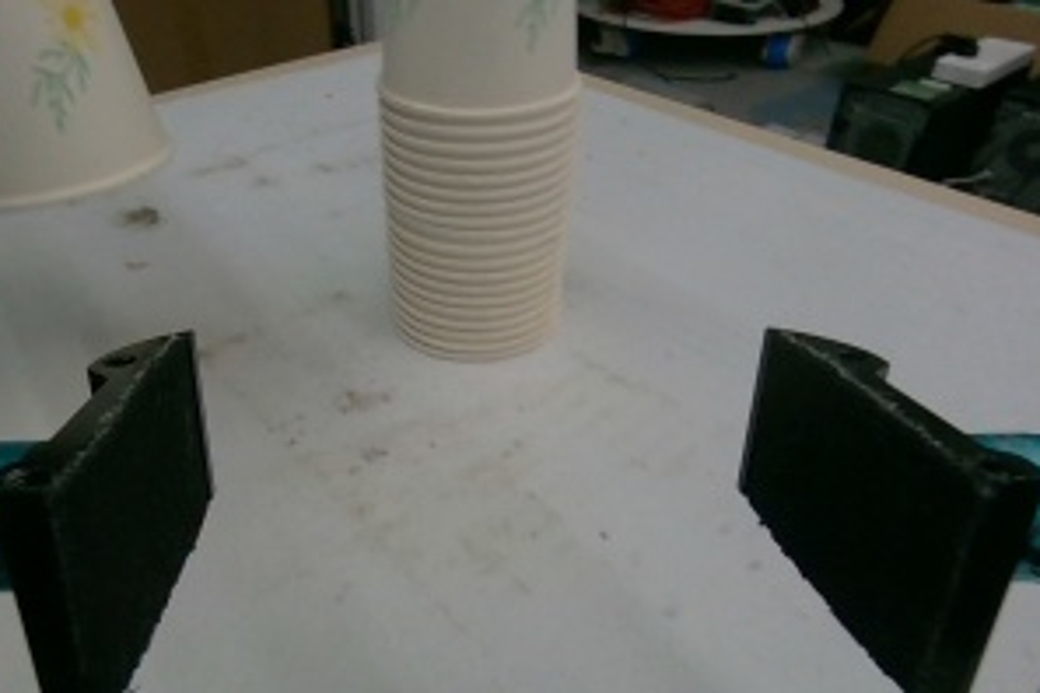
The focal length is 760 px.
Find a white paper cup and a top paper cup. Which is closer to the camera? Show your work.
White paper cup: at (22, 78), depth ≈ 20.2 cm
Top paper cup: at (481, 54), depth ≈ 23.8 cm
Compare the depths: 20.2 < 23.8
Answer: white paper cup
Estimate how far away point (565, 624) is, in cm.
21.4
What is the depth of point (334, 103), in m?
0.550
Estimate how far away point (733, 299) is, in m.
0.337
